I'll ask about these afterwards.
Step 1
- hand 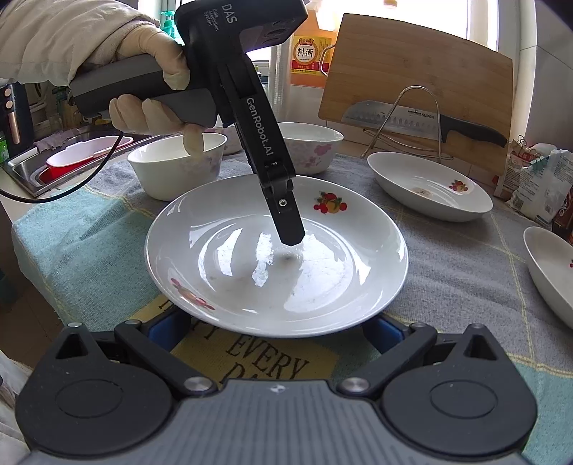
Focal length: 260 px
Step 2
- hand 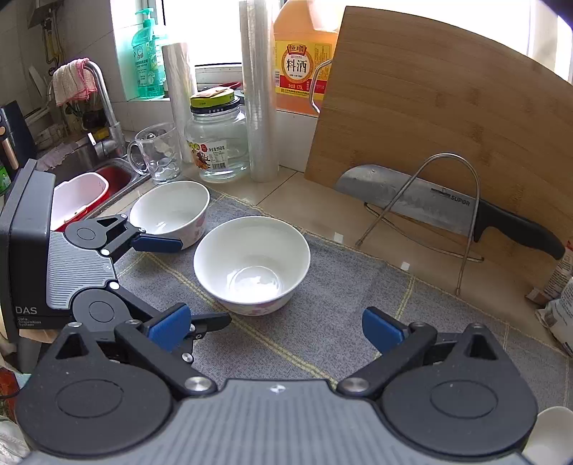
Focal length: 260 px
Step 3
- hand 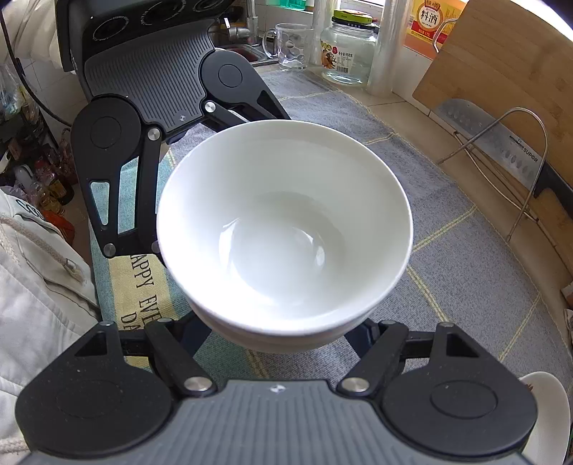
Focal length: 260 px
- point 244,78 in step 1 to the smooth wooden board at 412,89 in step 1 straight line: 15.5 inches
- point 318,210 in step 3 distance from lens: 5.4 inches
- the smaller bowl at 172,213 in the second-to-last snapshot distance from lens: 14.5 inches
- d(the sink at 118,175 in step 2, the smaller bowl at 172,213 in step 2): 11.4 inches
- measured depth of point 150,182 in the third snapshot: 4.9 inches
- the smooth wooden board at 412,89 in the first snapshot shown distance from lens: 14.3 inches
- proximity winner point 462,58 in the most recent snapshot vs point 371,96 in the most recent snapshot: point 462,58 in the most recent snapshot
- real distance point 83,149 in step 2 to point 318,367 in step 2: 40.9 inches
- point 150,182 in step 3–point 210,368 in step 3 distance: 5.4 inches
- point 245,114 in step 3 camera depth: 6.3 inches
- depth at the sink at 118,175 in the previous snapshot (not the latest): 20.8 inches
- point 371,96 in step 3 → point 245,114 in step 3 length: 15.0 inches
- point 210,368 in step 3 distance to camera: 7.0 inches
